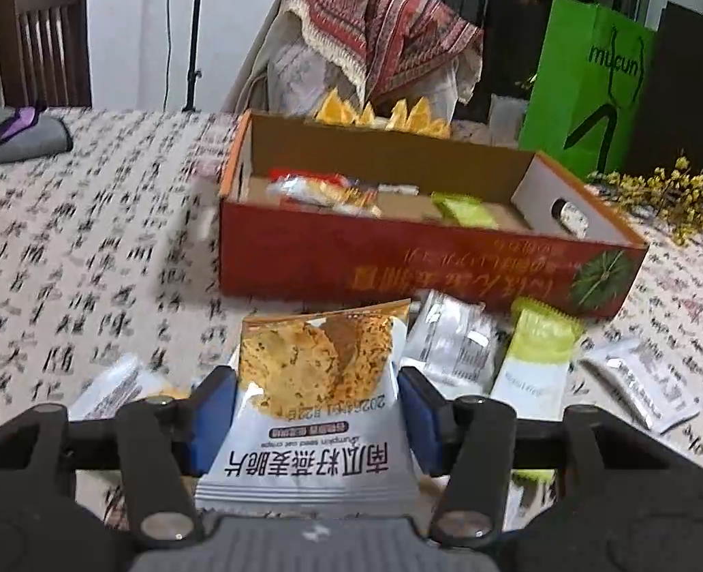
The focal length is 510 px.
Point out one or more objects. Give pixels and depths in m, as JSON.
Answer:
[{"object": "open red cardboard box", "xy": [418, 269], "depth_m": 0.341}, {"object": "green paper bag", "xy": [588, 85], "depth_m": 0.629}, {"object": "oat-crisp snack packet", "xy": [316, 399], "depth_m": 0.141}, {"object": "dark wooden chair", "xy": [40, 37], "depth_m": 0.786}]

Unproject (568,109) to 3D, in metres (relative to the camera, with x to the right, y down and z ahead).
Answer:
(0.315, -0.247, 0.653)

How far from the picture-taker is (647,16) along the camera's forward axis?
2.002 meters

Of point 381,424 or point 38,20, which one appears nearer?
point 381,424

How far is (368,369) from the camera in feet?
0.483

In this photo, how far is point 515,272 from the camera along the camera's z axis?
13.84 inches

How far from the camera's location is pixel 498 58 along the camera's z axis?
125.65 inches

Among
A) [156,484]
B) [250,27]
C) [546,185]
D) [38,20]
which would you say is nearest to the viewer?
[156,484]

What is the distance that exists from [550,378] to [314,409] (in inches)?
7.75

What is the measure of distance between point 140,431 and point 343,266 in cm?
25.2

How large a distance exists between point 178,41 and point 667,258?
1.683 m

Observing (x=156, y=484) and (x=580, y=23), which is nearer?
(x=156, y=484)

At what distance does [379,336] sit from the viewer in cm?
15.6

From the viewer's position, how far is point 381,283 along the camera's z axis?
1.129 feet

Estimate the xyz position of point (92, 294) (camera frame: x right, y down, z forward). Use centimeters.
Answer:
(-17.2, 0.7, 30.9)

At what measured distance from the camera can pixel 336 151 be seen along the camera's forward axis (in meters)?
0.517

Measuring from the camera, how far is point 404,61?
1.181 meters

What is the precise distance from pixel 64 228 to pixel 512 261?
35.2 cm
